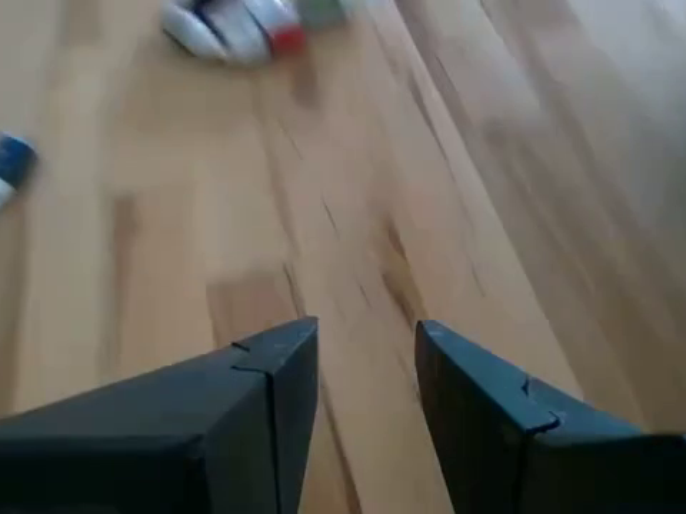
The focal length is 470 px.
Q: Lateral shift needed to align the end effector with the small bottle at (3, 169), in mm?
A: Roughly 181 millimetres to the left.
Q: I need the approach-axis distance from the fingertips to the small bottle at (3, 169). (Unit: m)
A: Still 0.145 metres.
